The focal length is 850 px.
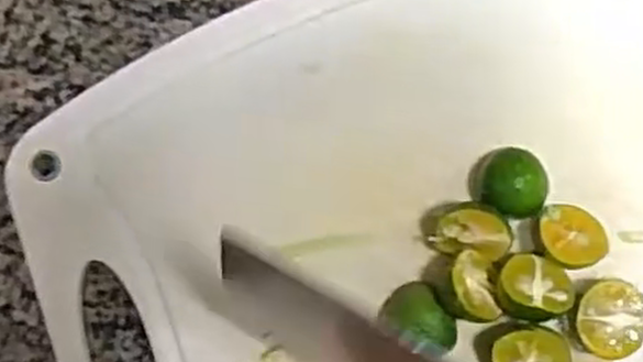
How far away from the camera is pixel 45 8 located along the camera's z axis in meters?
0.421

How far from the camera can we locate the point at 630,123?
14.07 inches

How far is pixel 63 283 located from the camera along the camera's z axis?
1.302 feet

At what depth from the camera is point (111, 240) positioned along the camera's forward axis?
396 mm

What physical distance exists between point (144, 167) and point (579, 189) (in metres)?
0.193

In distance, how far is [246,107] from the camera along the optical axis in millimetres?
387

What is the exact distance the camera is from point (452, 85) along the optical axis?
370mm

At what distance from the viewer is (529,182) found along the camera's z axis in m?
0.348

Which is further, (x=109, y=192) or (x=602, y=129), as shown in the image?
(x=109, y=192)

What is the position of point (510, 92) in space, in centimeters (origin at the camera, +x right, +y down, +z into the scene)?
(8.2, -3.8, 36.6)

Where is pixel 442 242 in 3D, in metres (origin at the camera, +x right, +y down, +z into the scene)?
(0.051, 0.026, 0.354)

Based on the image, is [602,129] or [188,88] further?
[188,88]

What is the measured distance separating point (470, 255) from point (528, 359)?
0.159 feet

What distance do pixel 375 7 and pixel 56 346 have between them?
0.207m

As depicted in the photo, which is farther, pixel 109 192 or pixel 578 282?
pixel 109 192

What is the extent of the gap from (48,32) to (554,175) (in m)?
0.240

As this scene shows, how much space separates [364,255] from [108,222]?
118 mm

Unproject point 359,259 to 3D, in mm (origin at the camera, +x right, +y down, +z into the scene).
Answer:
(17, 34, 371)

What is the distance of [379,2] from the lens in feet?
1.266

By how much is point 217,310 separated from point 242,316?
0.011 metres

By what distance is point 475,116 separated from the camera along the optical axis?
0.369 m
